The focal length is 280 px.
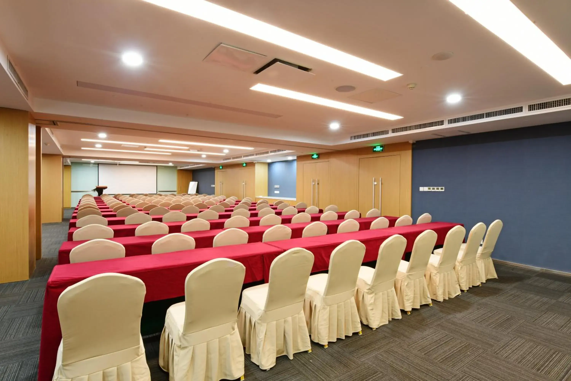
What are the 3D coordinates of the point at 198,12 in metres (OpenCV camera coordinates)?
(-0.77, -1.58, 2.53)

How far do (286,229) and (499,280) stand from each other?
4027 mm

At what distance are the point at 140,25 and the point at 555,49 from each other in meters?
4.44

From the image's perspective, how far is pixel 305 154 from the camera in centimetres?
1207

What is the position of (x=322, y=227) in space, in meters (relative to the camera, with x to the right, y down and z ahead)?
(0.68, 0.67, 5.18)

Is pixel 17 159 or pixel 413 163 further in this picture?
pixel 413 163

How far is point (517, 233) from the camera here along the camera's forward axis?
20.3 ft

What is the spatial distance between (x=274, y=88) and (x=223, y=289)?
337cm

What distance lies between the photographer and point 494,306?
3986mm

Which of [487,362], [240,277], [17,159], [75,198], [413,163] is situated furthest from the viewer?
[75,198]

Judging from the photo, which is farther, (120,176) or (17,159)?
(120,176)

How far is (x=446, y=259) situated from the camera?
4.13 meters

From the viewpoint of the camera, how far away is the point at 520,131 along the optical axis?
20.2 ft

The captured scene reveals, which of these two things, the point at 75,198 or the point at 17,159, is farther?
the point at 75,198

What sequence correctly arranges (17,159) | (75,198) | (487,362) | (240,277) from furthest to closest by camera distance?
(75,198) → (17,159) → (487,362) → (240,277)

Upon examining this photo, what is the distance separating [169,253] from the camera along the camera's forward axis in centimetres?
326

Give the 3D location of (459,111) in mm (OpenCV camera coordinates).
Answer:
(3567, -1617, 5828)

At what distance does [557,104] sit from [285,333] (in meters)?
5.72

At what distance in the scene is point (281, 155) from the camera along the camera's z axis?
40.2ft

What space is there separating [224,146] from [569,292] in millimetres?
9816

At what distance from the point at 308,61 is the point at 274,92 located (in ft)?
4.24

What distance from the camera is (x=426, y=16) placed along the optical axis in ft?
8.28

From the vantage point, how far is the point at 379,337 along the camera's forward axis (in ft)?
10.3
